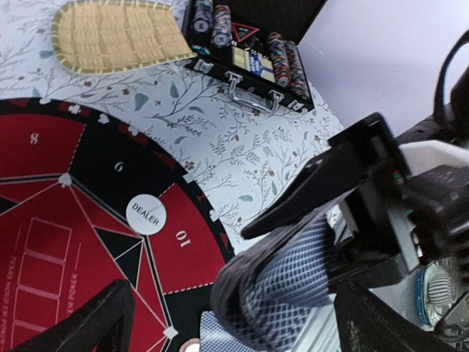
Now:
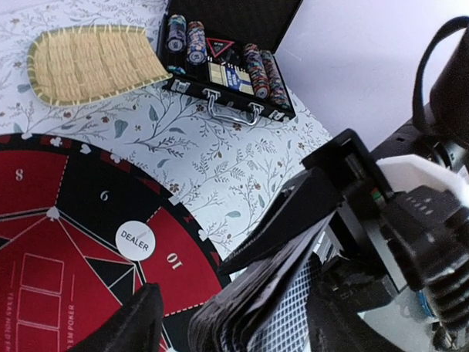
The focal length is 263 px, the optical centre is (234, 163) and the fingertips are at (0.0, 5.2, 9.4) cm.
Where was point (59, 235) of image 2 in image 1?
[69, 202]
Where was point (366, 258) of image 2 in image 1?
[380, 239]
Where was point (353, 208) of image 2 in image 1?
[375, 185]
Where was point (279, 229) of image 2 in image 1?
[304, 198]
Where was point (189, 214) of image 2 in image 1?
[202, 194]
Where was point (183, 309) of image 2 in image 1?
[188, 288]
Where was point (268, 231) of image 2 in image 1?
[293, 199]
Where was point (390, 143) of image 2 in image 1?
[413, 134]
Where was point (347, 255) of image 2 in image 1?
[361, 235]
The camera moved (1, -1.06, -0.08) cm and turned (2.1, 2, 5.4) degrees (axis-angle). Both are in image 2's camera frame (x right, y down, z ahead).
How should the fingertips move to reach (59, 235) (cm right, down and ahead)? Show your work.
Match in image 1: (69, 202)
Lens distortion: too large to triangulate
Depth ~ 23.4 cm
Right of the camera ~ -18.9 cm
Down from the camera ~ 7.8 cm
From the fingertips = (right, down, depth) - fingertips = (-18.9, 7.8, 23.4) - (0.0, 5.2, 9.4) = (-18.9, 2.6, 14.0) cm
Between the fingers? no
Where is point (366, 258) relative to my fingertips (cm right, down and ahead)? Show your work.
Match in image 1: (380, 239)
Lens distortion: too large to triangulate
Depth ~ 13.3 cm
Right of the camera ~ 7.7 cm
Down from the camera ~ 5.5 cm
From the fingertips = (right, down, depth) - fingertips = (7.7, 5.5, 13.3) - (0.0, 5.2, 9.4) = (7.7, 0.3, 3.9) cm
Between the fingers? no
